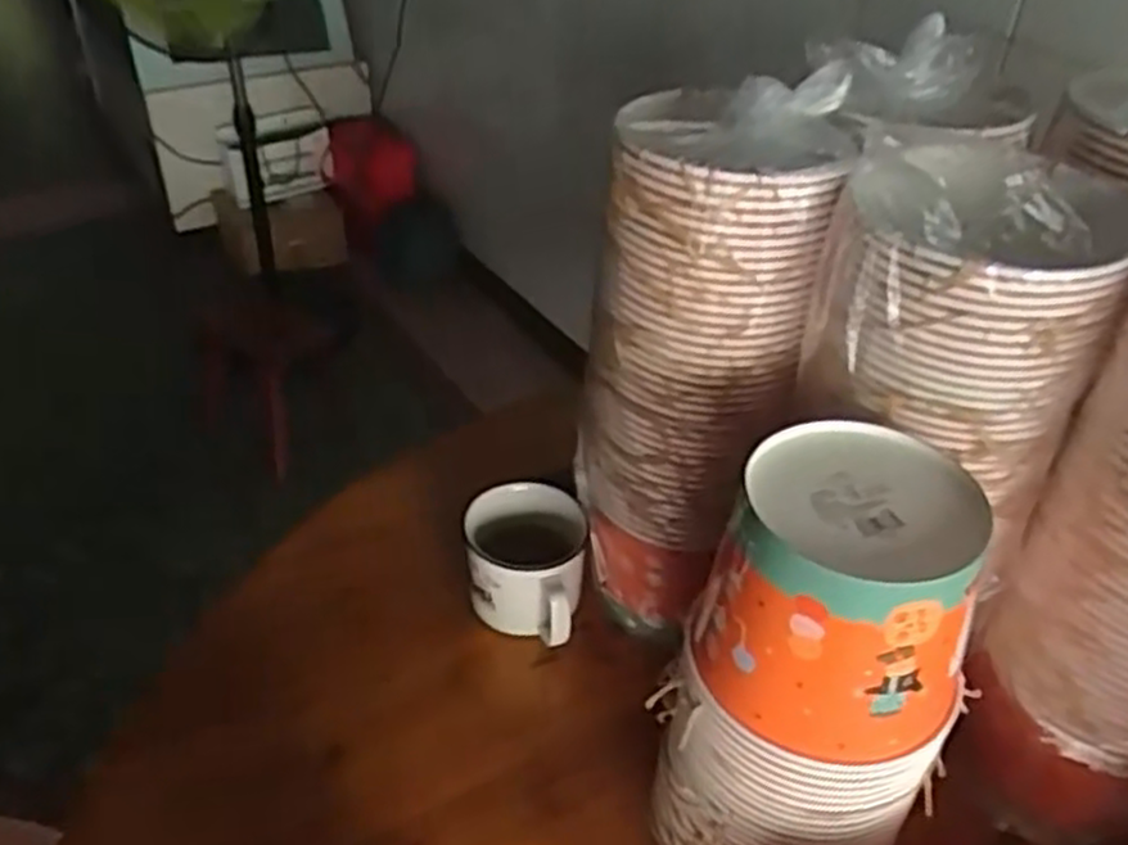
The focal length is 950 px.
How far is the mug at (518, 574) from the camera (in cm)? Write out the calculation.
Opposite edges: (525, 480), (525, 637)
Physical size ~ 13.9 cm
Size in the image = 637 - 480 = 157 px
Depth = focal length * physical size / size in the image = 950 * 13.9 / 157 = 84.1 cm
